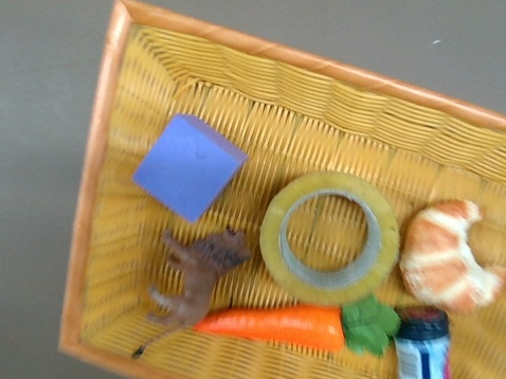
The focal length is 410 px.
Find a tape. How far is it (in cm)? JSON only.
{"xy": [342, 286], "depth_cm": 34.5}
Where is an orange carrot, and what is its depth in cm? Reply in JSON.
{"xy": [313, 326], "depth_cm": 36.1}
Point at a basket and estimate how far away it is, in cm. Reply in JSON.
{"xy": [304, 113], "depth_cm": 35.4}
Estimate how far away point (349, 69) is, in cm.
29.0
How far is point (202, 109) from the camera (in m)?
0.358
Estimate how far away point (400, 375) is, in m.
0.371
